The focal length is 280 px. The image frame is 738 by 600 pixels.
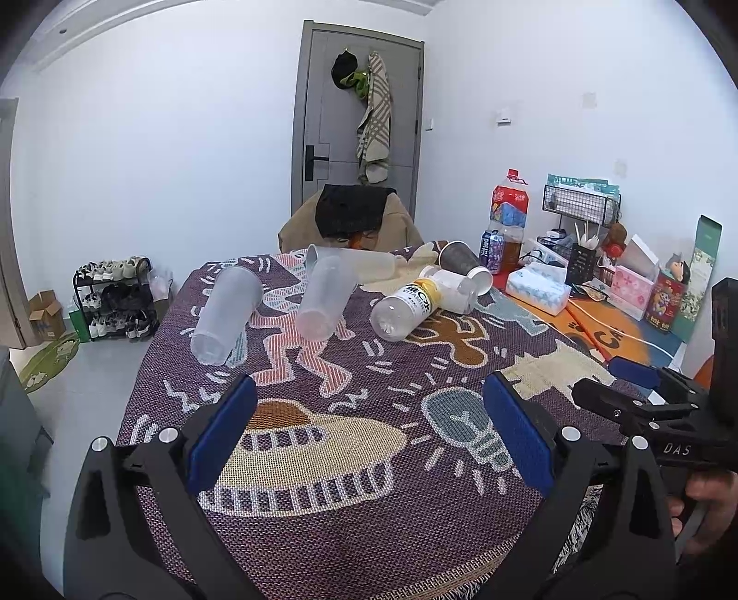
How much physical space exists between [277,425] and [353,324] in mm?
222

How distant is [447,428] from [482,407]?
0.179ft

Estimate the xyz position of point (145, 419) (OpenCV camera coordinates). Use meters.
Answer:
(-0.228, 0.126, 0.202)

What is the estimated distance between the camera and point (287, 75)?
4.397 ft

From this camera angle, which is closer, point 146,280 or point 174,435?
point 174,435

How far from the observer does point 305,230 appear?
1156 mm

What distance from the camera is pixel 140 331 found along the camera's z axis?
1.42 m

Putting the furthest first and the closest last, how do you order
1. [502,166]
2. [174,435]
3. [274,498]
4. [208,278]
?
[502,166] > [208,278] > [274,498] > [174,435]

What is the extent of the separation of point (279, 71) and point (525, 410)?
2006mm

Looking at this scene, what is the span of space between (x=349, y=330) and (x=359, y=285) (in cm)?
18.3

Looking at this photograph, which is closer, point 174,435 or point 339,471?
point 174,435

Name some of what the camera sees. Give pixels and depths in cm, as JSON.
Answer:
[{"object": "patterned cloth", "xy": [351, 461], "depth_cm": 22.4}, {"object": "chair", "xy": [351, 221], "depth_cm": 113.0}, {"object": "grey paper cup", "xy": [463, 266], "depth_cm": 58.5}]

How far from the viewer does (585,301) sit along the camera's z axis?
60.2cm

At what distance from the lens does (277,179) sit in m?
1.64

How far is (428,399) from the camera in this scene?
0.30 m

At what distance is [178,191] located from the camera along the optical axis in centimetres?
141.6

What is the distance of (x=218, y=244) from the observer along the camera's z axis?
5.456ft

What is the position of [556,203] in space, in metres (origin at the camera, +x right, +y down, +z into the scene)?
(0.639, -0.315, 0.778)
